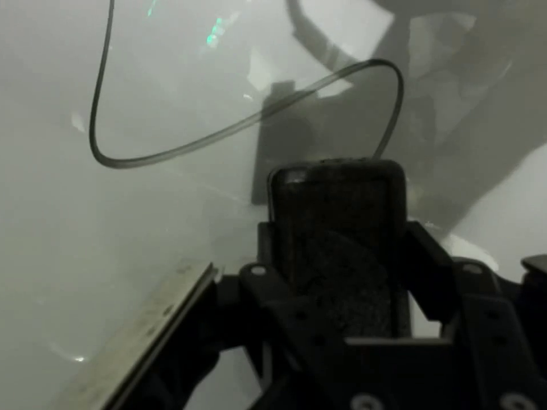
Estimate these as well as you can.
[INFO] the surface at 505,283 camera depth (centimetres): 13
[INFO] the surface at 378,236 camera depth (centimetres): 15
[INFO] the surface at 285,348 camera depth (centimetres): 9
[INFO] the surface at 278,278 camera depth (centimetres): 12
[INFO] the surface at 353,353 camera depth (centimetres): 8
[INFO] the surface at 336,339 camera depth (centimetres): 9
